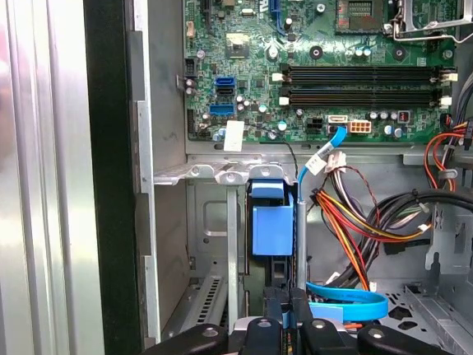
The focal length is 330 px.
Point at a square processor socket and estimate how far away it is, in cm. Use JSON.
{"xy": [360, 2], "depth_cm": 28.8}
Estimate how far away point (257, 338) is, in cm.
10.2
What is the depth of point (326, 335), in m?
0.10
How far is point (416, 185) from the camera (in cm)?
31.8
